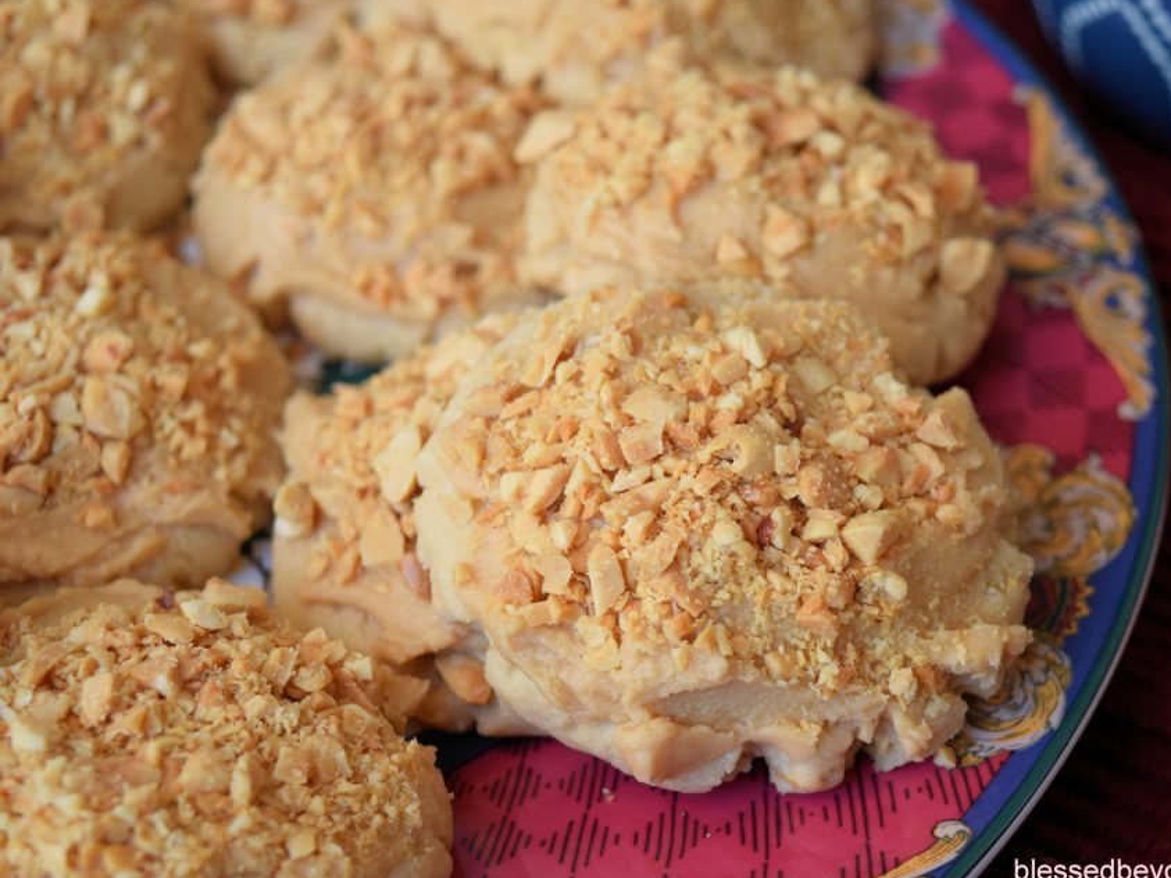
Can the hand, opened 0.038 m, get around the peanut butter cookie located at (723, 535)?
no
Compute the depth of the peanut butter cookie located at (723, 535) in camera coordinates.
0.203 m
